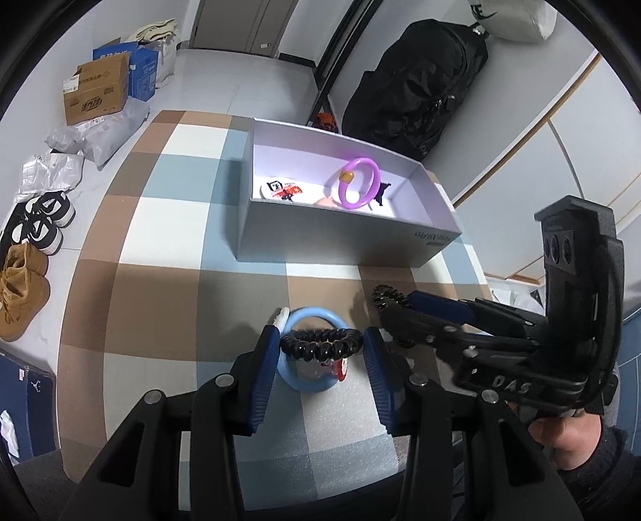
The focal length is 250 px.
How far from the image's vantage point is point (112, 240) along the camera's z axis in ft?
0.436

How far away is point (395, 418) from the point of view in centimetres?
6.5

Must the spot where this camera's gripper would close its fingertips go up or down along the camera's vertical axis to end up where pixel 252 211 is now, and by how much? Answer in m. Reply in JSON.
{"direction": "up", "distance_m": 0.068}

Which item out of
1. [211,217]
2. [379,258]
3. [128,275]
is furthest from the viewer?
[379,258]

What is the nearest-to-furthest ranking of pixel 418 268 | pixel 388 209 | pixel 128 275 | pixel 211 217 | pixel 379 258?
pixel 128 275
pixel 211 217
pixel 379 258
pixel 418 268
pixel 388 209

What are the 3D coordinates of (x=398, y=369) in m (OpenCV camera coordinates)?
(0.029, 0.036, 0.084)

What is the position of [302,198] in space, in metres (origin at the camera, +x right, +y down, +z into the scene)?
(-0.015, -0.067, 0.214)

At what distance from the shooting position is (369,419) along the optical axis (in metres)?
0.149

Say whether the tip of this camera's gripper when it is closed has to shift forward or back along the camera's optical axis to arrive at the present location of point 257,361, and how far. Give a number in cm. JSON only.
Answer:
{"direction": "back", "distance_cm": 4.3}

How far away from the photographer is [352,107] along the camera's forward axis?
0.550 m

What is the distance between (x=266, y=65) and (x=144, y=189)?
80.99 inches

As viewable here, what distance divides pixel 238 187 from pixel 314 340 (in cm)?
15.3

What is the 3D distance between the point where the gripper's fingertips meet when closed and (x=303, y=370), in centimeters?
3.1

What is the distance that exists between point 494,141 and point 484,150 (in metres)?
0.031

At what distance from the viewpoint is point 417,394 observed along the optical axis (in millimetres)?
69

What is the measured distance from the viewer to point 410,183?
0.250 metres

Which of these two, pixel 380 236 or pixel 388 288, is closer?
pixel 380 236

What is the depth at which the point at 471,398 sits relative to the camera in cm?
6.6

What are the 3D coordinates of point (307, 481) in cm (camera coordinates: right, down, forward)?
(-0.7, 12.9, 11.3)

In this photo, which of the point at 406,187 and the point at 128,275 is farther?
the point at 406,187

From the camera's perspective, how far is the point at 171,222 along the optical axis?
6.34 inches

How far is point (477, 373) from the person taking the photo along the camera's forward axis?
92mm

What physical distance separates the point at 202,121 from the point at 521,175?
60.5cm

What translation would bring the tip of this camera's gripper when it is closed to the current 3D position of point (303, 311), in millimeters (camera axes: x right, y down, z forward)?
(-10, -10, 32)

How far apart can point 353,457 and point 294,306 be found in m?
0.115

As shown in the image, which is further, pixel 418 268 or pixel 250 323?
pixel 418 268

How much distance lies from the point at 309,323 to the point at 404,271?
0.114 metres
